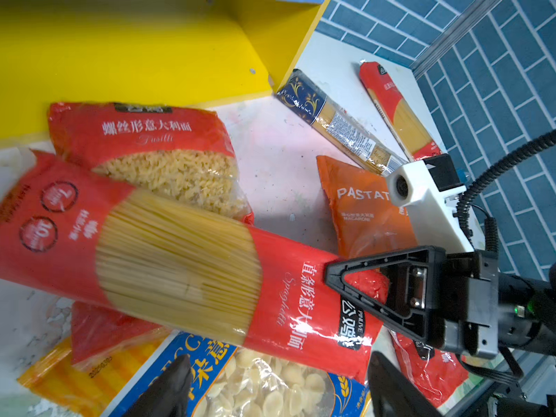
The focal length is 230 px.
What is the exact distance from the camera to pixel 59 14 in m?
0.276

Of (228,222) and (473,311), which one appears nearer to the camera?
(473,311)

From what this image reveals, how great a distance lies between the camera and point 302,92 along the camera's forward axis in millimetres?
394

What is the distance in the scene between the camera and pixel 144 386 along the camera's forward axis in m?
0.157

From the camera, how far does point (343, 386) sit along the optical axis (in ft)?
0.740

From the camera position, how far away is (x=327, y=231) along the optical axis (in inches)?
13.73

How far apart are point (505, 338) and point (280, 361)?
0.562ft

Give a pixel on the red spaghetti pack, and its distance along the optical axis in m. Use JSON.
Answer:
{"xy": [185, 259], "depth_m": 0.162}

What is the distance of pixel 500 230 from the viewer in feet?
1.962

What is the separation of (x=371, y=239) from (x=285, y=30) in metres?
0.299

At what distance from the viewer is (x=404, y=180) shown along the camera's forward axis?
0.626ft

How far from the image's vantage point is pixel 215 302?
6.21 inches

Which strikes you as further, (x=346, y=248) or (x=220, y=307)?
(x=346, y=248)

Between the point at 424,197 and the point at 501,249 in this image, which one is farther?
the point at 501,249

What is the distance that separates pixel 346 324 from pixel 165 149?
211mm

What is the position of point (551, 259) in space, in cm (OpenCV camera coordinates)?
(61.7, 10.6, 52.1)

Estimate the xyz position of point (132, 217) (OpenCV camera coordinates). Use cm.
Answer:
(-10.3, 0.7, 16.5)

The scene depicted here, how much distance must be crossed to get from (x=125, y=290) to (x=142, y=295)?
1.1 centimetres
